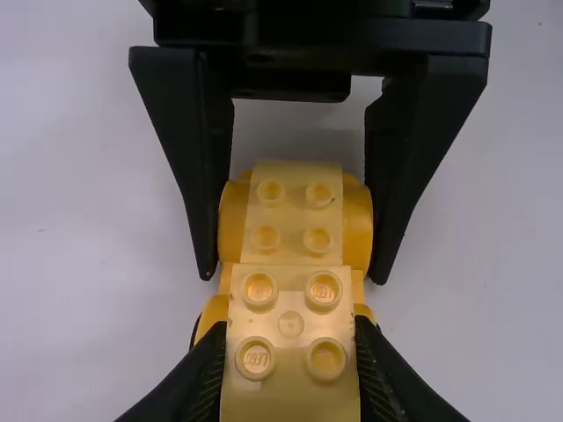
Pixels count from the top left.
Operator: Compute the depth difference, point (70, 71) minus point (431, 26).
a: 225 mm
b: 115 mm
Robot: b: 115 mm
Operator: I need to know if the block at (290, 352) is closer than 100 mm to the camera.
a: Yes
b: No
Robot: a: Yes
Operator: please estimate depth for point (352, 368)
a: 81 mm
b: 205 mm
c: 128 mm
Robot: a: 81 mm
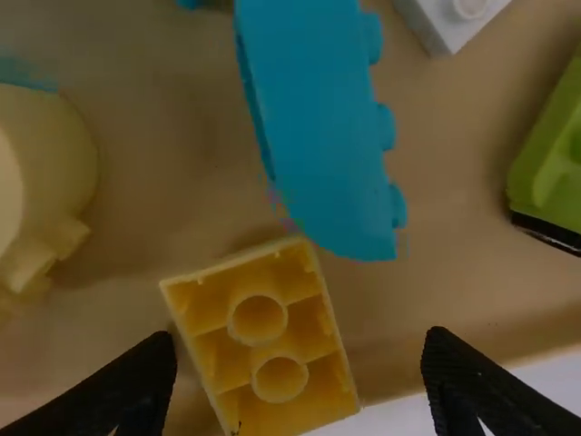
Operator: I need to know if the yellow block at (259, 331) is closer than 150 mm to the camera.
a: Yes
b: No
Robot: a: Yes
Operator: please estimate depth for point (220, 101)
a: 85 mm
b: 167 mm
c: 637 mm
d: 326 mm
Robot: a: 85 mm
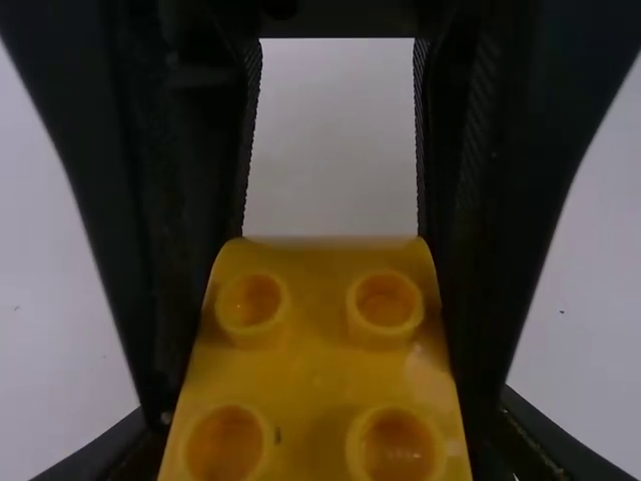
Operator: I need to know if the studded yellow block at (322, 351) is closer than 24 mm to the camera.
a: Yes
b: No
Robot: b: No
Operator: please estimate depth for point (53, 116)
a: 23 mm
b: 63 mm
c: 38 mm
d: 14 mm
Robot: c: 38 mm
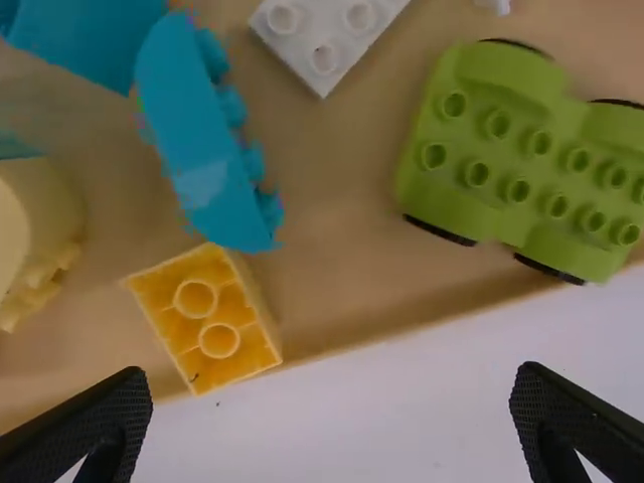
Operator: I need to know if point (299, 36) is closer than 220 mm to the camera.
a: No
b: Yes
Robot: b: Yes
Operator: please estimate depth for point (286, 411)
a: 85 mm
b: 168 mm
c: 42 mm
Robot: b: 168 mm
